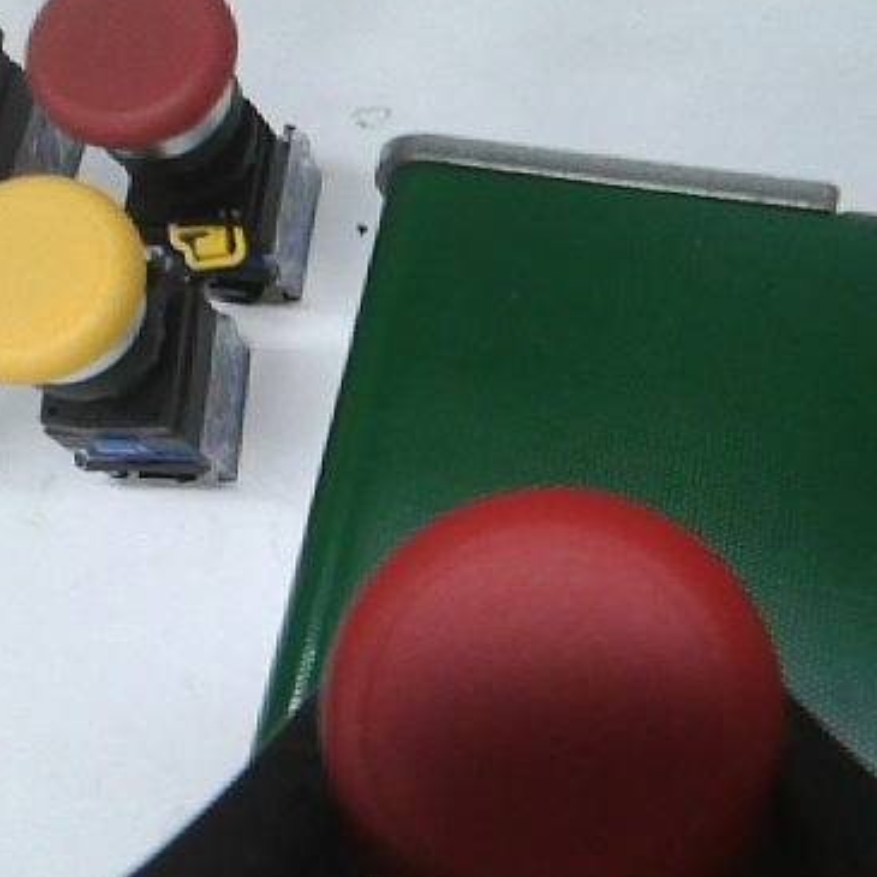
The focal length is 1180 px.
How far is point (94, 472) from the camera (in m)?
0.254
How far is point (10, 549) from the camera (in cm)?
26.4
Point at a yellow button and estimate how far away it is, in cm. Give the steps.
Pixel: (37, 260)
Edges: (33, 179), (33, 383)
Span in pixels = 383 - 179 = 204 px
Real span ≈ 3.6 cm
Depth = focal length × real span / span in pixels = 1180 × 3.6 / 204 = 20.8 cm
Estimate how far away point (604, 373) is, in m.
0.194
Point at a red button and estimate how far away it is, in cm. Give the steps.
Pixel: (133, 49)
Edges: (27, 60), (234, 60)
Span in pixels = 234 - 27 = 207 px
Real span ≈ 3.7 cm
Depth = focal length × real span / span in pixels = 1180 × 3.7 / 207 = 21.1 cm
